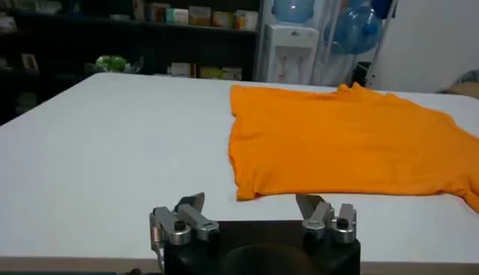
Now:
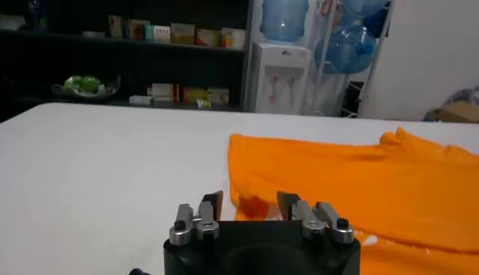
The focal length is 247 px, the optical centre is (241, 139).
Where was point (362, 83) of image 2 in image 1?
[369, 63]
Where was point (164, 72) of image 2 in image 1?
[182, 52]
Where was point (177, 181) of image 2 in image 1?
[204, 121]
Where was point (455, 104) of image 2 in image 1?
[463, 84]
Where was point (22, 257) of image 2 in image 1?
[120, 150]
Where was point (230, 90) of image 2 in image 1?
[243, 69]
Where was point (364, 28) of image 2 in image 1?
[372, 10]
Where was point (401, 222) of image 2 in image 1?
[355, 147]
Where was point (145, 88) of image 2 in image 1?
[165, 67]
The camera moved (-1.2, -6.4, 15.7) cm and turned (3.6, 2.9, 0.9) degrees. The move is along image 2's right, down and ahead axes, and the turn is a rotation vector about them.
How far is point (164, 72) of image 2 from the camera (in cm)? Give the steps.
In image 1: (182, 52)
Lens distortion: small
With the camera's turn undone = (182, 52) rotated by (-3.6, -2.9, -0.9) degrees = (169, 69)
Disparity in x = 169 - 164 = 5 px, too small to triangulate
Depth: about 169.1 cm
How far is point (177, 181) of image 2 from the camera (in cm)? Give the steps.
In image 1: (204, 121)
Lens distortion: small
With the camera's turn undone = (204, 121) rotated by (-3.6, -2.9, -0.9) degrees = (191, 137)
Disparity in y = 137 - 181 = -44 px
Pixels from centre = 137 - 139 = -2 px
Depth = (focal length * move down - pixels from centre * move ahead) / disparity = (247 * (-6.4) - (-2) * 15.7) / (-44) = (-1580.8 - (-31.4)) / (-44) = -1549.4 / (-44) = 35.2 cm
